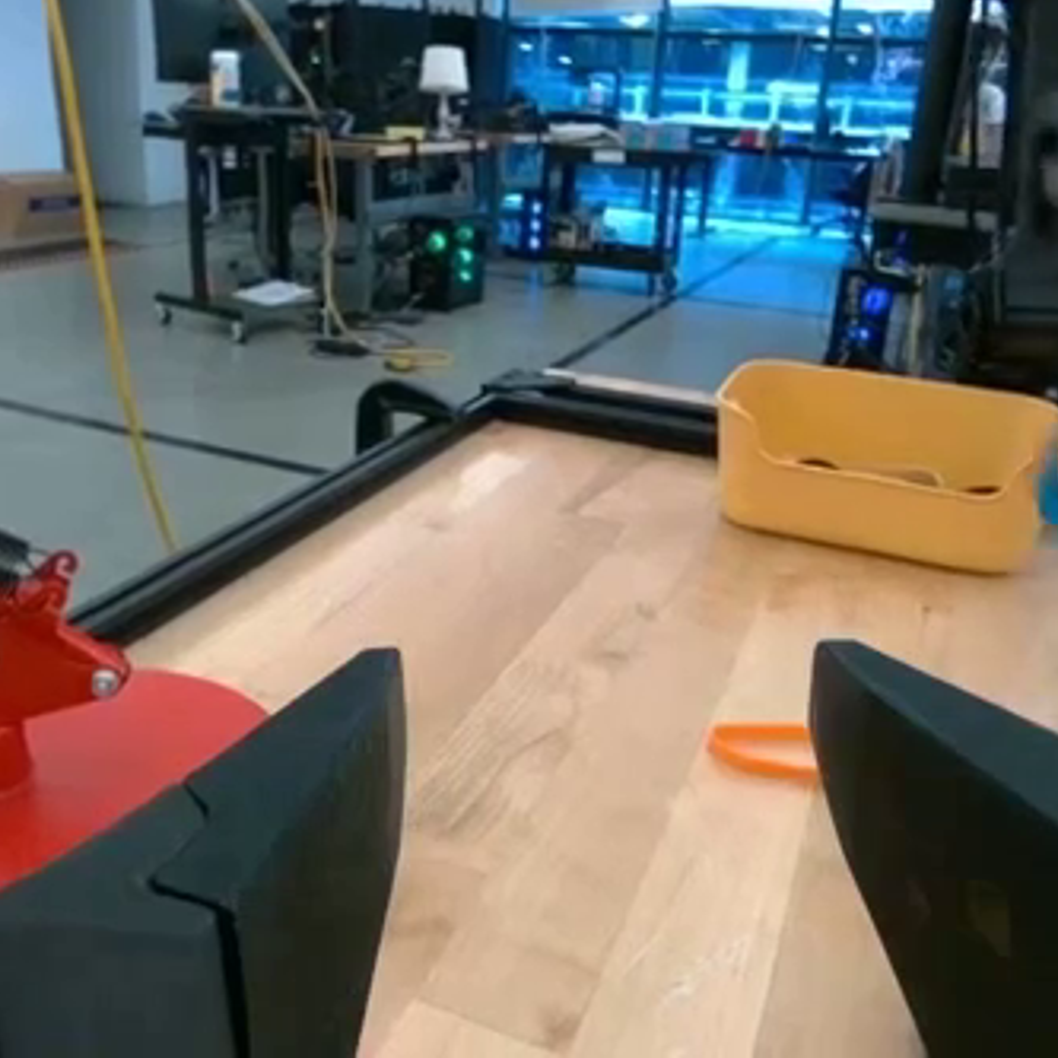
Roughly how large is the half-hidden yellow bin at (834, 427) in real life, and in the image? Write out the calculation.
Physical span ≈ 17.7 cm
Edge pixels: (718, 437), (1038, 490)
Span in the image = √((1038 − 718)² + (490 − 437)²) = 324 px
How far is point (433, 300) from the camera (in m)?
5.000
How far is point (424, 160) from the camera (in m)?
4.793
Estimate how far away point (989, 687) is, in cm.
47.0
